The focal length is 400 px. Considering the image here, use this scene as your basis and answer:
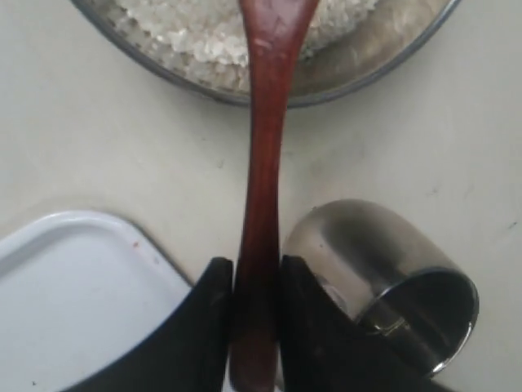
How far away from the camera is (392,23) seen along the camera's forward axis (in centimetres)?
13.8

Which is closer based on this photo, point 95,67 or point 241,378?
point 241,378

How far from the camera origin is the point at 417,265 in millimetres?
160

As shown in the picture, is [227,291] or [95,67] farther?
[95,67]

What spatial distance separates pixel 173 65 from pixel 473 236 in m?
0.236

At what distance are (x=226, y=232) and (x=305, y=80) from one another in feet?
0.336

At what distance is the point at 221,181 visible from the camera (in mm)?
198

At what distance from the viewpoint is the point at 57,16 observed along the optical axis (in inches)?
5.95

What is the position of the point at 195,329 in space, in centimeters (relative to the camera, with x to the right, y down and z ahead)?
(-1.2, 2.9, 7.8)

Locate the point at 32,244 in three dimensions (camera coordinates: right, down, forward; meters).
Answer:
(-0.099, 0.028, 0.176)

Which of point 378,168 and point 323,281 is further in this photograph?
point 378,168

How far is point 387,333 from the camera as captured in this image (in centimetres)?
18.8

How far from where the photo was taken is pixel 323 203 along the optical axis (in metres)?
0.223

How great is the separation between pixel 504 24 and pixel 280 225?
16.1cm

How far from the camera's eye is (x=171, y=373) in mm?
63

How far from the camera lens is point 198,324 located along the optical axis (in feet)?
0.262

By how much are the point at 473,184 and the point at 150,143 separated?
0.199 metres
